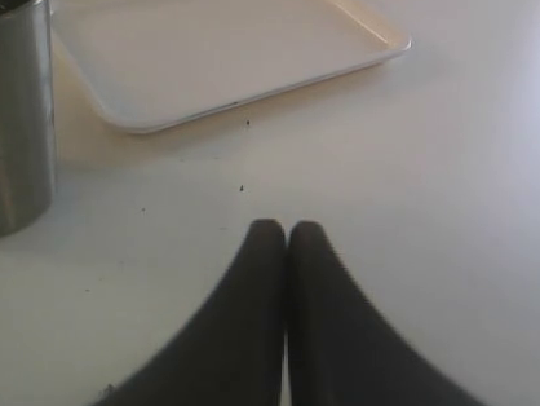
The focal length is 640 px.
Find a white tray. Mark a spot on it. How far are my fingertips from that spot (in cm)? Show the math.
Where the fingertips would meet: at (288, 293), depth ~ 12.0 cm
White tray: at (173, 47), depth ~ 46.1 cm
Ahead = object depth - fingertip depth = 46.1 - 12.0 = 34.1 cm
Right of the fingertips ~ -7.9 cm
Down from the fingertips ~ -8.3 cm
Straight-line distance = sqrt(ahead**2 + right**2 + down**2) = sqrt(34.1**2 + (-7.9)**2 + (-8.3)**2) = 36.0 cm
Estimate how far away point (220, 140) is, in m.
0.383
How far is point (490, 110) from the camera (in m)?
0.433
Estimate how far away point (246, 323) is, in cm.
8.2
